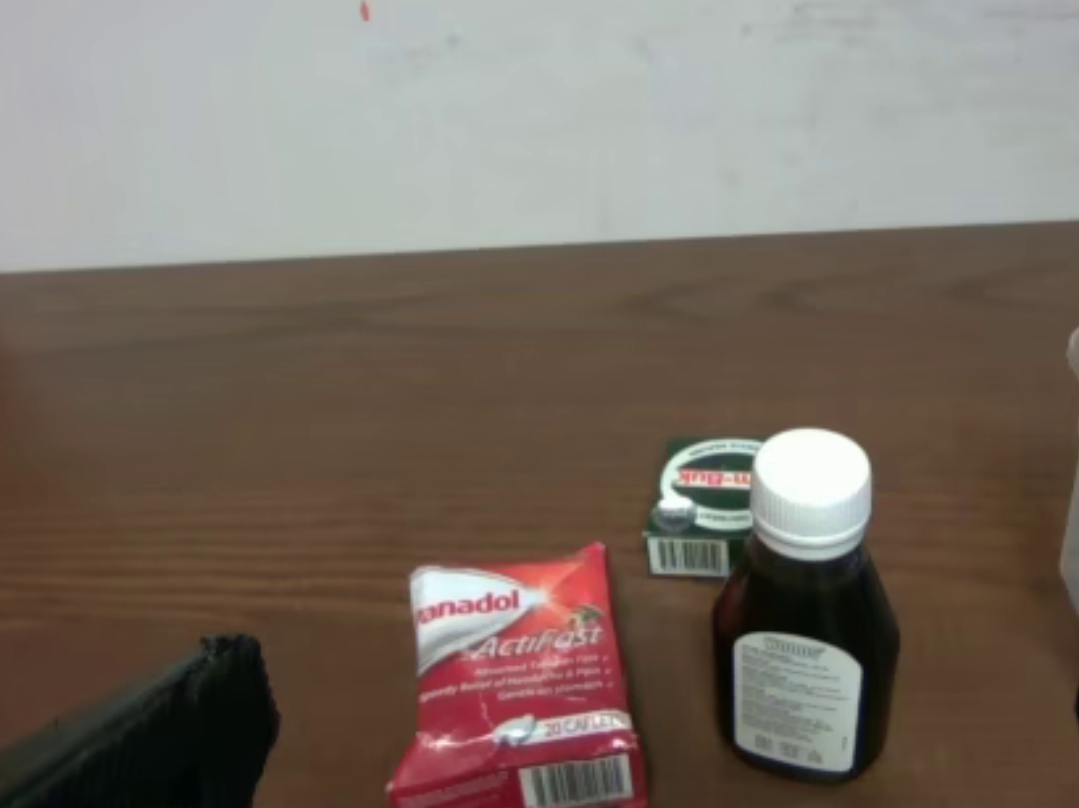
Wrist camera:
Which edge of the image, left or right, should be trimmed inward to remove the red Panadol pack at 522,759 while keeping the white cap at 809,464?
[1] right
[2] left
2
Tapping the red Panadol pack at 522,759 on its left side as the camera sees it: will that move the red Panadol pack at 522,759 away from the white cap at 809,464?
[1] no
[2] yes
1
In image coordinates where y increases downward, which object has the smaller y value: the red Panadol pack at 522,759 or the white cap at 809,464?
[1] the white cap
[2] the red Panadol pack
1
